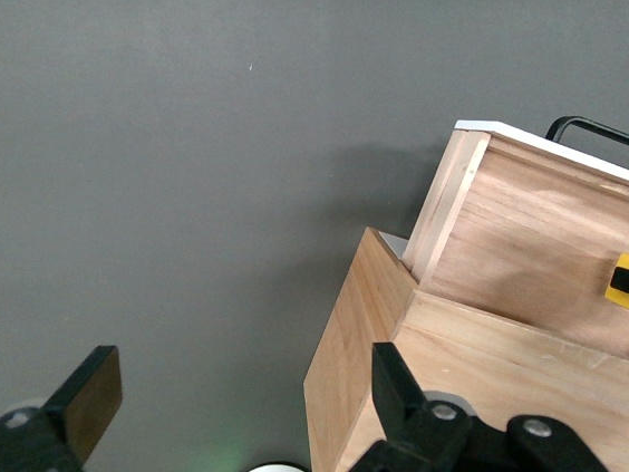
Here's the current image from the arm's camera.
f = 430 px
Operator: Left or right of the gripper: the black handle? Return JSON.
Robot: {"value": "right"}
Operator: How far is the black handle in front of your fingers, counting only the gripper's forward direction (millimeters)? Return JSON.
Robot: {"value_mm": 253}
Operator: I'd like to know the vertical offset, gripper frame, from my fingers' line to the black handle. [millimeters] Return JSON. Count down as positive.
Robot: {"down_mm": -122}
